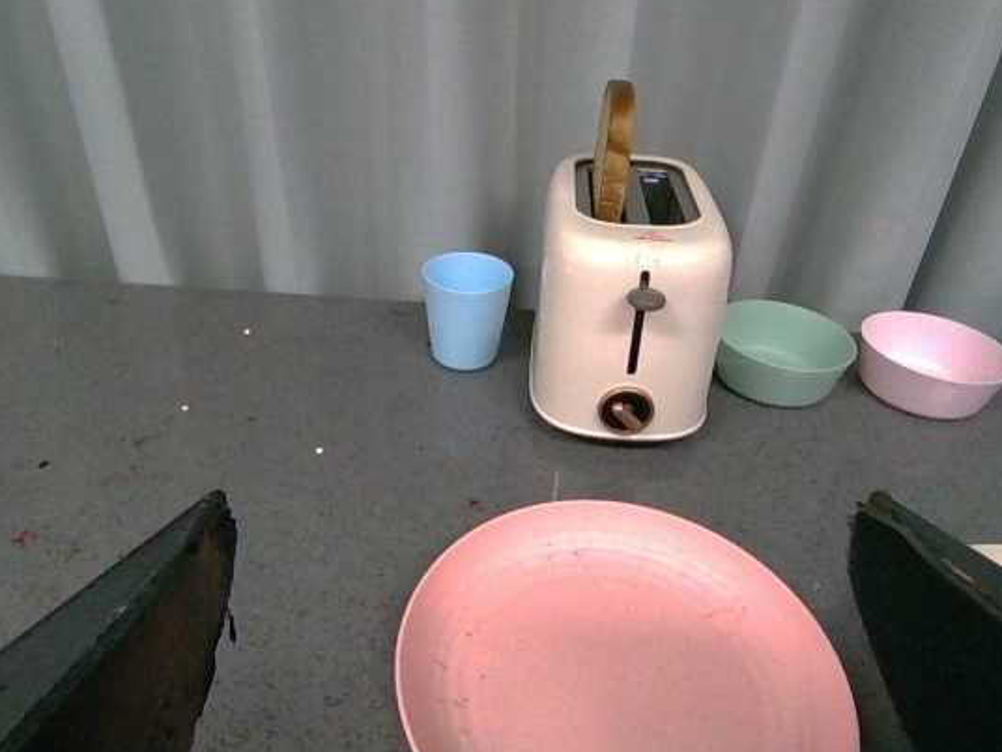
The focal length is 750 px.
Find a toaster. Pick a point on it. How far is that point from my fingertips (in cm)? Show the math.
Where the fingertips would meet: at (537, 519), depth: about 10.2 cm
Toaster: at (632, 290), depth: about 48.1 cm
Ahead = object depth - fingertip depth = 48.1 - 10.2 = 37.9 cm
Right of the fingertips: about 9.5 cm
Down from the fingertips: about -6.8 cm
Total distance = sqrt(ahead^2 + right^2 + down^2) = sqrt(37.9^2 + 9.5^2 + (-6.8)^2) = 39.7 cm
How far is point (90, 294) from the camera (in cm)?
75.4
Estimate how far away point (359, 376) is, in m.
0.638
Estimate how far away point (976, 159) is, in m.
0.646
